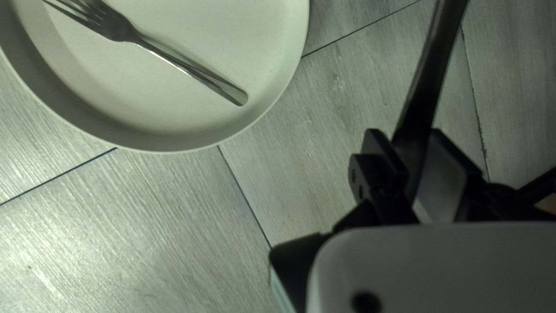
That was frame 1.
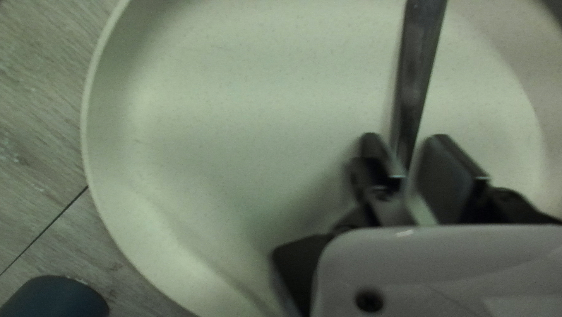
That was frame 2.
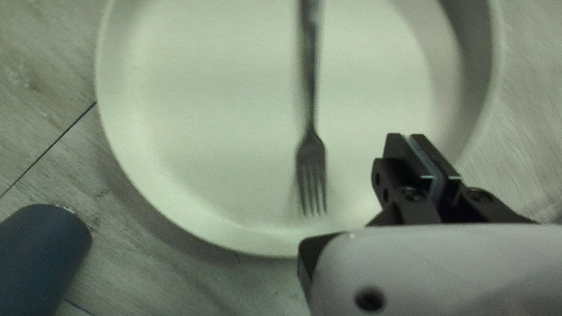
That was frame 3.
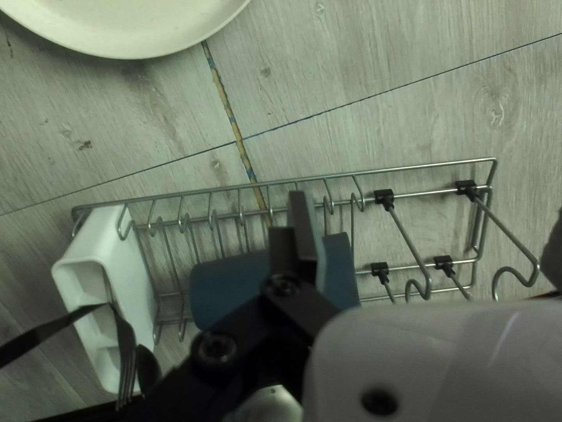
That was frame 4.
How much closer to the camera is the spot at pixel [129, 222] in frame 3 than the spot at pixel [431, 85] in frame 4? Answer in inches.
5.0

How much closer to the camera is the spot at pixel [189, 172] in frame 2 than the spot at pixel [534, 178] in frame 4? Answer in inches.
10.4

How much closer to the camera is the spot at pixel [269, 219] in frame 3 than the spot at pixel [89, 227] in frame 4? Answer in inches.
5.2

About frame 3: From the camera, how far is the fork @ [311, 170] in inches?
8.9

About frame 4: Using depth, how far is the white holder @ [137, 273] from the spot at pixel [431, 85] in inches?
13.0

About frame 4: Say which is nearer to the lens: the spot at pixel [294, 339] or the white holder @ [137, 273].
spot at pixel [294, 339]

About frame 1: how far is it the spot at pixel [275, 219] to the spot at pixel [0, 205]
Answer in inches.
10.4

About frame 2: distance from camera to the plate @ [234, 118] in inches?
5.9

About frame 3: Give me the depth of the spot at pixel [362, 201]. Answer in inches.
9.5

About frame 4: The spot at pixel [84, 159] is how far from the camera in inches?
14.9

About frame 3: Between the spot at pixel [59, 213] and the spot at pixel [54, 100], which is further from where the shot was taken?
spot at pixel [59, 213]

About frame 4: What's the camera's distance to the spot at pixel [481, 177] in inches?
16.8

